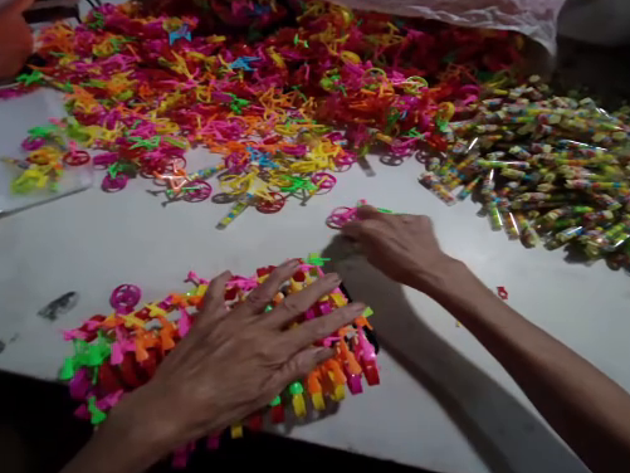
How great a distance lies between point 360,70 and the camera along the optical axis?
18.50 inches

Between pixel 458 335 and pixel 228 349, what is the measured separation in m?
0.229

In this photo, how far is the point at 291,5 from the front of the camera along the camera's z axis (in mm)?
545

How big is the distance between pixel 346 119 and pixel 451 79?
0.156 m

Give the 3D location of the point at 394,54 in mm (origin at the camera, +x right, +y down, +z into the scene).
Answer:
(109, -329, 514)

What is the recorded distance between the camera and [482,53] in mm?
509

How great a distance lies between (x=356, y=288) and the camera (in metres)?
0.412

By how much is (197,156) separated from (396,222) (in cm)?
29.6

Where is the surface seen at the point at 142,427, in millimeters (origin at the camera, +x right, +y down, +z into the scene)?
(-93, 136, 232)

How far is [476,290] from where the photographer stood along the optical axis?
0.311m

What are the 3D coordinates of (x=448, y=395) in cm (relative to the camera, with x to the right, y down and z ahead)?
(11.7, 18.1, 36.5)

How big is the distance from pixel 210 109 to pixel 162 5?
0.268m

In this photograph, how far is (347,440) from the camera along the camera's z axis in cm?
34.7

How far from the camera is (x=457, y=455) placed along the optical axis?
13.50 inches

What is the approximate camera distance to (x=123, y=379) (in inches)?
11.83

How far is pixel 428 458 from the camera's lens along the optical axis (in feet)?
1.123
